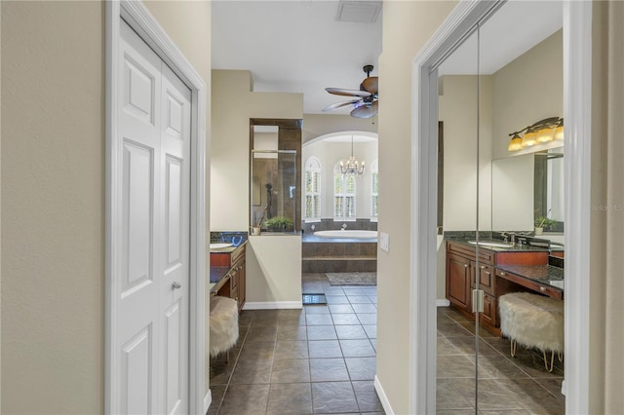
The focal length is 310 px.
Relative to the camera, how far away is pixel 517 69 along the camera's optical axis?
113cm

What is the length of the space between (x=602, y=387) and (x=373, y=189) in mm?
8566

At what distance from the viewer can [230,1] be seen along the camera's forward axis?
276cm

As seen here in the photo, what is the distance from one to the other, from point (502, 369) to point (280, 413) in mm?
1489

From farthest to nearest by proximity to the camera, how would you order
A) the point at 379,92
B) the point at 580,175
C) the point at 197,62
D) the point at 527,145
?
the point at 379,92
the point at 197,62
the point at 527,145
the point at 580,175

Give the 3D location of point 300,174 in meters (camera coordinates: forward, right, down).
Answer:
(4.43, -0.16, -0.47)

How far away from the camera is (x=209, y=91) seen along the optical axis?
2.17m

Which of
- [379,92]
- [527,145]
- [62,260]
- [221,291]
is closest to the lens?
[62,260]

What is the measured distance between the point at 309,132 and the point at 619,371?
5.93 metres

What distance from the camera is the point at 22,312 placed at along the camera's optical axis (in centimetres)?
69

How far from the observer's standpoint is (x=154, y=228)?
1442 millimetres

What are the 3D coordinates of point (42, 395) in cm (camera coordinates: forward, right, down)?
(74, -65, 45)

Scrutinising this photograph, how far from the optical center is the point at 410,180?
1678 mm

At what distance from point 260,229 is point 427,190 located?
3092mm

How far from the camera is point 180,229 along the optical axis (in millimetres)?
1784

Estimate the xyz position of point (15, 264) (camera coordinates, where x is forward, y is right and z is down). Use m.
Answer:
(0.68, -0.65, 0.13)

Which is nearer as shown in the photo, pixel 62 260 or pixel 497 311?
pixel 62 260

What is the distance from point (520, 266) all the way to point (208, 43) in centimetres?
225

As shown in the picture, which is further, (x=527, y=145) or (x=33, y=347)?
(x=527, y=145)

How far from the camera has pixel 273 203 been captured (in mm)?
4449

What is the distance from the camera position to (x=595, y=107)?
67 centimetres

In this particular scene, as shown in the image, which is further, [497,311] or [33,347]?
[497,311]

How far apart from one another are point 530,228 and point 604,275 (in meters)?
0.37
